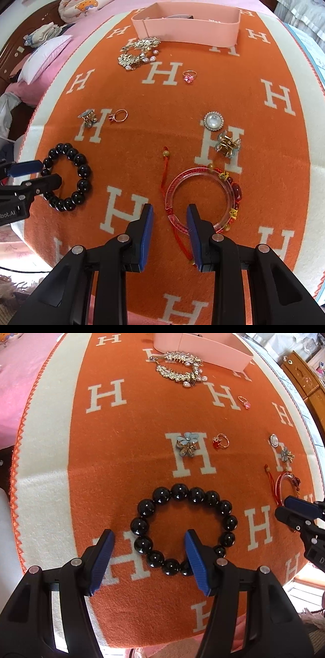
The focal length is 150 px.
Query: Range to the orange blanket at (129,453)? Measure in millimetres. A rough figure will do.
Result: 160
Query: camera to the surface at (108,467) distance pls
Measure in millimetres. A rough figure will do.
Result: 154
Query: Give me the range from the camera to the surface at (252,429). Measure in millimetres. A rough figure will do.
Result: 198
